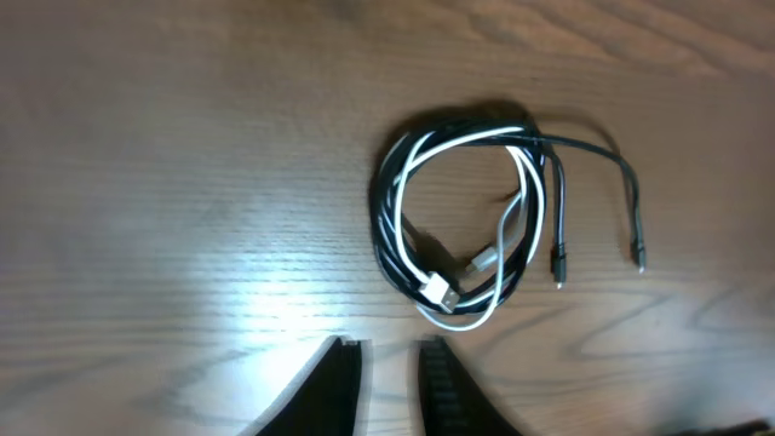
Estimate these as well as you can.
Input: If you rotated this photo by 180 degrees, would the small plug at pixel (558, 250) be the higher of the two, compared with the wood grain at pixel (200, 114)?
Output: yes
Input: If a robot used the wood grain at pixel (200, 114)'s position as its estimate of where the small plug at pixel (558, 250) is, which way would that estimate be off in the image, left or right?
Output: left
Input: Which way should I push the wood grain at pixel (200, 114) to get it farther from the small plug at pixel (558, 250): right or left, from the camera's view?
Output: left
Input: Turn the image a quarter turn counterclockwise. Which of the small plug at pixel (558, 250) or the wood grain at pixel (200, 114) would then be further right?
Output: the small plug
